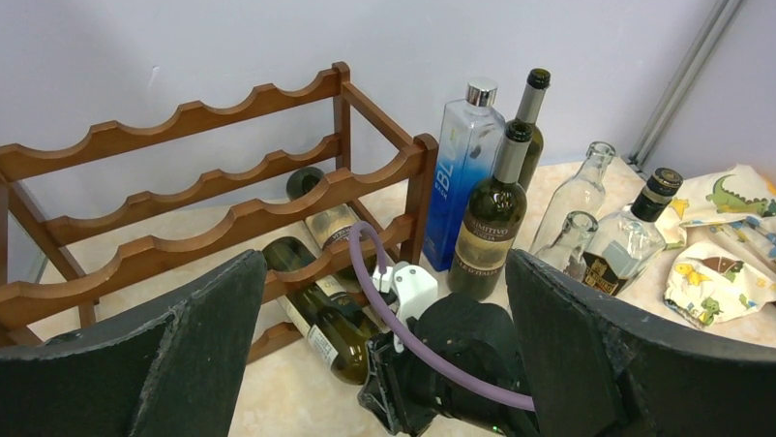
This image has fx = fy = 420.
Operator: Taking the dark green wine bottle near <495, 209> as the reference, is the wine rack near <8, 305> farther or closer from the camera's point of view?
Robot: Closer
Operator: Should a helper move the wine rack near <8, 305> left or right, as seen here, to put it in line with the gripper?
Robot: Right
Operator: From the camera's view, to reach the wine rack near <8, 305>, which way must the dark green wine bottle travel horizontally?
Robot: Left
